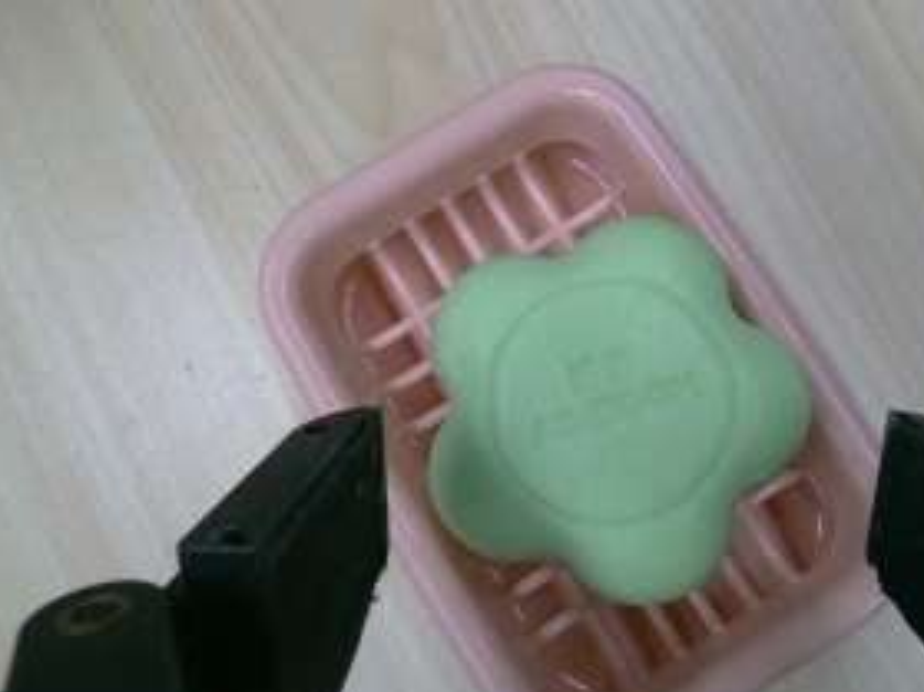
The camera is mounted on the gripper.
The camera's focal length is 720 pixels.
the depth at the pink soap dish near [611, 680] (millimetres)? approx. 137 millimetres
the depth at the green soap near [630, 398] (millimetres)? approx. 108 millimetres
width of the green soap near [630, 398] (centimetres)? approx. 5.5 centimetres
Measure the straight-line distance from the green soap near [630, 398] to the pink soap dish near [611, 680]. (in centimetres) approx. 6.1 centimetres
